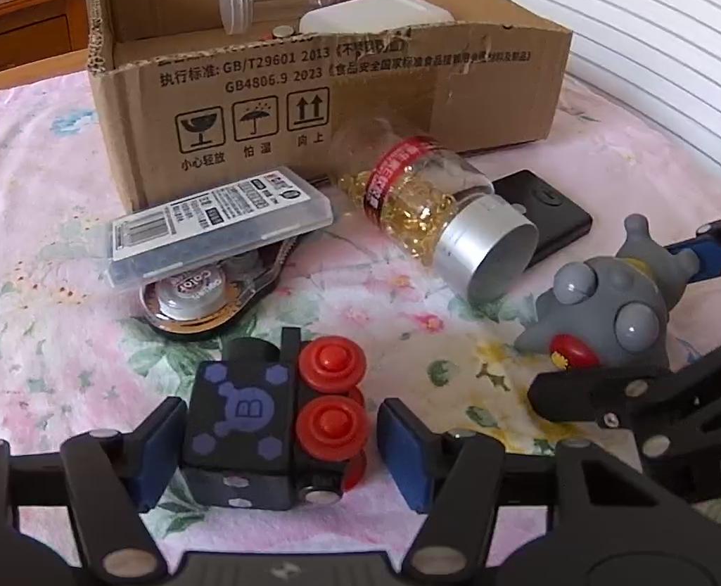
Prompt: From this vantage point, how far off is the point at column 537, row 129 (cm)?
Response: 29.3 centimeters, roughly.

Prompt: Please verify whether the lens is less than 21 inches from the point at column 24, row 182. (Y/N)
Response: Y

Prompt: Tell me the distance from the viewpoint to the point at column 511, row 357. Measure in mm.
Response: Depth: 191 millimeters.

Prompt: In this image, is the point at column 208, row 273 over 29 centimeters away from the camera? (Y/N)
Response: N

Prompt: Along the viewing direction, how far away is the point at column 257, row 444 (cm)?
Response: It's about 12.4 centimeters away.

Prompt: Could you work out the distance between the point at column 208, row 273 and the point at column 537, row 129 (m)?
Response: approx 0.215 meters

